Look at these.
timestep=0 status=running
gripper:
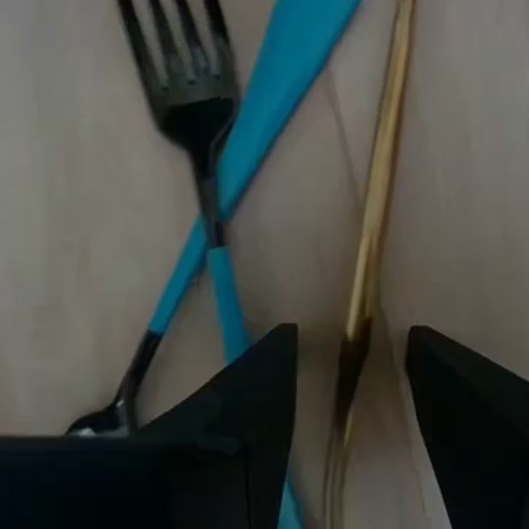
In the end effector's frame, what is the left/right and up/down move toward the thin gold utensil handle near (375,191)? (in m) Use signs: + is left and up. -0.003, 0.035
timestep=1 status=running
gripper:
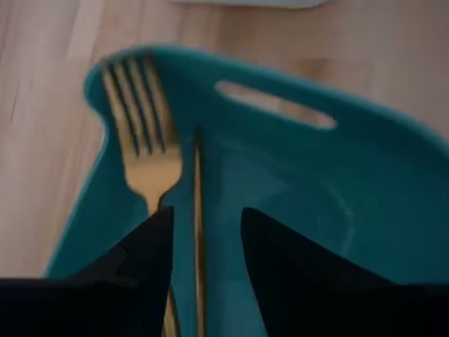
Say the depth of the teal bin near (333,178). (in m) 0.159
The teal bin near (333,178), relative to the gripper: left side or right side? right
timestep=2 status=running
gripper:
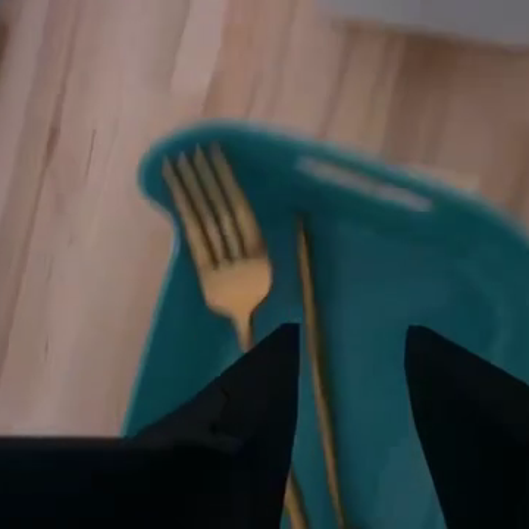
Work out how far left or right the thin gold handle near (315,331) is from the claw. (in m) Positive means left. 0.012
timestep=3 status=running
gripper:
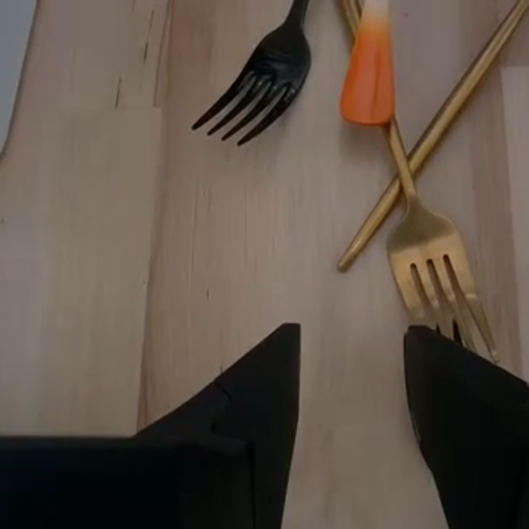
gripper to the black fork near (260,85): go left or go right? left
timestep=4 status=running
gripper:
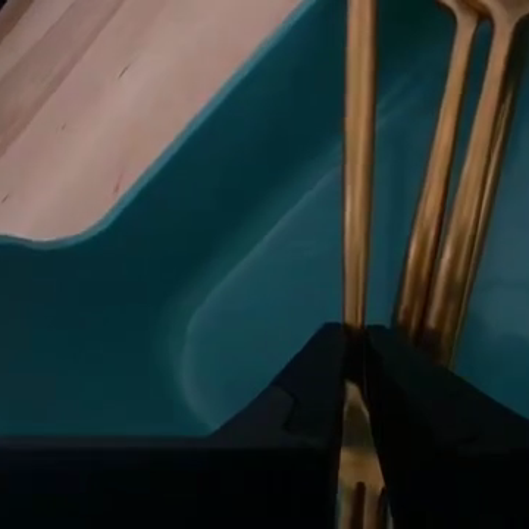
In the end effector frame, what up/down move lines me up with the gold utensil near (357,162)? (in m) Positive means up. 0.039
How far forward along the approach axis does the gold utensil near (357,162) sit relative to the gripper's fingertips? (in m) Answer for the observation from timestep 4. 0.030
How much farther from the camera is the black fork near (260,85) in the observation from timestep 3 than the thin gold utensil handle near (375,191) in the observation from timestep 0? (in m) 0.084
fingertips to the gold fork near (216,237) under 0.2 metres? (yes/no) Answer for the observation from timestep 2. yes
